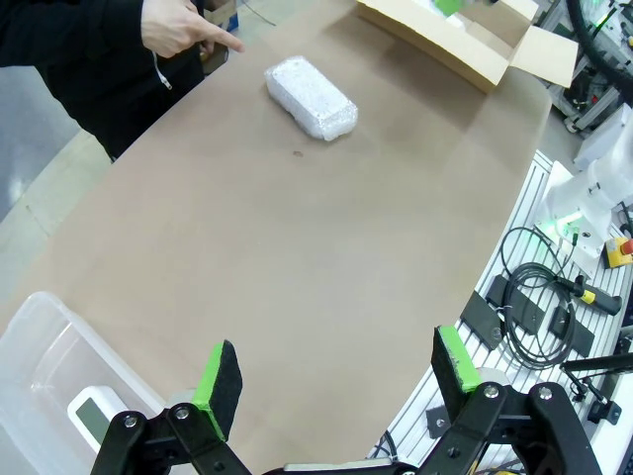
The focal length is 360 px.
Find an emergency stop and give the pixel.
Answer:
(618, 252)

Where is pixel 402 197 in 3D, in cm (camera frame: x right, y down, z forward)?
(13.9, -7.1, 56.4)

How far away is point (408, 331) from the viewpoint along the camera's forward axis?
500 millimetres

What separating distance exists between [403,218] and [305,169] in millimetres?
173

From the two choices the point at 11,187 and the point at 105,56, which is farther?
the point at 11,187

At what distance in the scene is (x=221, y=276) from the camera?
497 mm

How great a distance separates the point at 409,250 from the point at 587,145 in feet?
6.417

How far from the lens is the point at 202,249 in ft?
1.658

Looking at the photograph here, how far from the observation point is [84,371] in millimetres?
432

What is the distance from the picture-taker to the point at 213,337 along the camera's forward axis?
47.0cm

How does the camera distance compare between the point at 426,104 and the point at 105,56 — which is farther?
the point at 426,104

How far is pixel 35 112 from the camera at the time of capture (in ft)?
5.041

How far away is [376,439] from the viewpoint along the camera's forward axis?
0.448m

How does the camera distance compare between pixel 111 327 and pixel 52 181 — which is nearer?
pixel 111 327

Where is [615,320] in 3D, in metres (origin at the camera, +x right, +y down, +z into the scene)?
(0.792, 0.207, 0.689)

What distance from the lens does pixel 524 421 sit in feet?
0.279

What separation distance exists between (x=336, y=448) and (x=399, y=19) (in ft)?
2.282

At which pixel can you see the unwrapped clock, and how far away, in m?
(100, 417), 0.368 m

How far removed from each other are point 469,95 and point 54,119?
2021 millimetres
